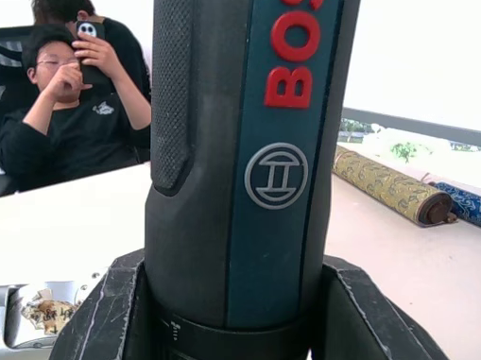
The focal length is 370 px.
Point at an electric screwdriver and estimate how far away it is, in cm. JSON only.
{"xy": [250, 66], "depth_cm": 5.8}
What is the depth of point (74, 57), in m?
1.075
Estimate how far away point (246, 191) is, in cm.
6.3
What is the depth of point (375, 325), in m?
0.062
